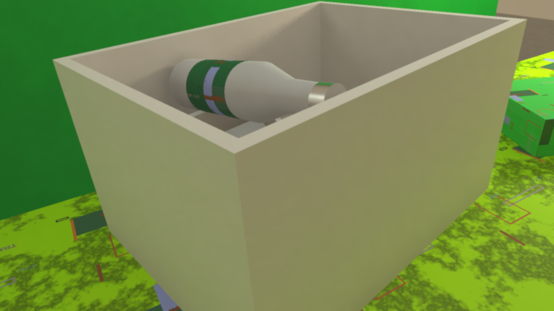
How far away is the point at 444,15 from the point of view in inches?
19.23

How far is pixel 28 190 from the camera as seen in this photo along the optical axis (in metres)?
0.805

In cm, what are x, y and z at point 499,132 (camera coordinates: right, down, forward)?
(27.4, -2.8, 49.9)

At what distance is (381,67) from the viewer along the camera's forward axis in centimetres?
58.3

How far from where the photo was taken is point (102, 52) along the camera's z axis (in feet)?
1.394

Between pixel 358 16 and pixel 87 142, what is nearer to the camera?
pixel 87 142

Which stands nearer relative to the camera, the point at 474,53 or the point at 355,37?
the point at 474,53

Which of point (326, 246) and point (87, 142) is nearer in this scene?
point (326, 246)

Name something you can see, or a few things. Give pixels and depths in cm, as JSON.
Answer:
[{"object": "bottle", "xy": [245, 89], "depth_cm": 37.2}]

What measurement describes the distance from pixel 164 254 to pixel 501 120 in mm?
413

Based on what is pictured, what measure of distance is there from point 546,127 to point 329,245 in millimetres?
458

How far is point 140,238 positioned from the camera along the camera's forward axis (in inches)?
16.19

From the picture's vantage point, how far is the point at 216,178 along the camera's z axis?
23.4 centimetres

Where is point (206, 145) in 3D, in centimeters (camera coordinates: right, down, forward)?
(-4.0, -0.5, 22.8)

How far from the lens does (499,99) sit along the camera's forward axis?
459 mm

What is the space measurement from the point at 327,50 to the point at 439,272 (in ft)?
1.241

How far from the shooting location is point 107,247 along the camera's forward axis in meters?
0.484

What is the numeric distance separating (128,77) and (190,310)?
259 mm
